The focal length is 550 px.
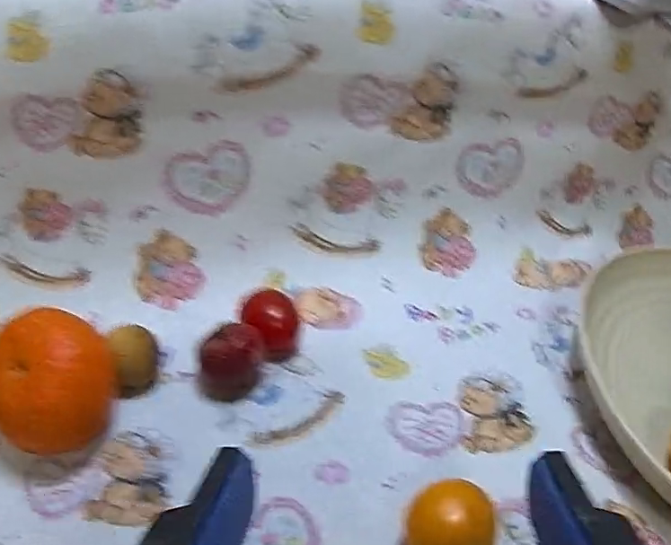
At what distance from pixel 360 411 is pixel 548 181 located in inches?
6.36

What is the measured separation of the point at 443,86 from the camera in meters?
0.23

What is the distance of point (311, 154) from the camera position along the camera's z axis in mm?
230

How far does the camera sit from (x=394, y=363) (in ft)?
0.72

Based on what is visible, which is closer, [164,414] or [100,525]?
[100,525]

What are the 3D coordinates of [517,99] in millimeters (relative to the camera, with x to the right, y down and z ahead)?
(83, -82, 239)

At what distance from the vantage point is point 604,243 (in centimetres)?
29.7

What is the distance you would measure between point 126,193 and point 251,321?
0.07m

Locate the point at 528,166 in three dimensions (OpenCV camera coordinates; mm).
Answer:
(96, -55, 264)

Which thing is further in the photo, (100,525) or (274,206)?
(274,206)

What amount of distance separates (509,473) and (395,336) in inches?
3.08

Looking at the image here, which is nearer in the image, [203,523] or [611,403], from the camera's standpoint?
[203,523]

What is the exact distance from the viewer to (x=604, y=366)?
21.3cm

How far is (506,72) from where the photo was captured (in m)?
0.23

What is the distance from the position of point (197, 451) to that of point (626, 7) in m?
0.26

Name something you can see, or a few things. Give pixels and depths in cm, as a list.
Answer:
- small orange fruit [449,524]: 13.4 cm
- big orange [48,379]: 15.3 cm

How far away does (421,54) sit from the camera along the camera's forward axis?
0.21 metres

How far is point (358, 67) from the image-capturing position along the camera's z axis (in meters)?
0.21
